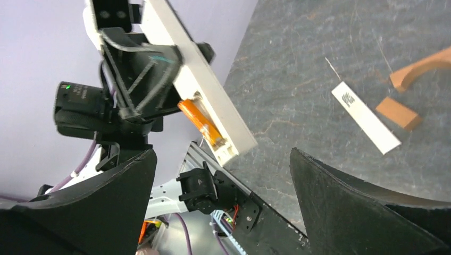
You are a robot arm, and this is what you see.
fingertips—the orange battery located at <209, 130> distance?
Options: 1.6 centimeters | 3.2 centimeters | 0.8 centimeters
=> 3.2 centimeters
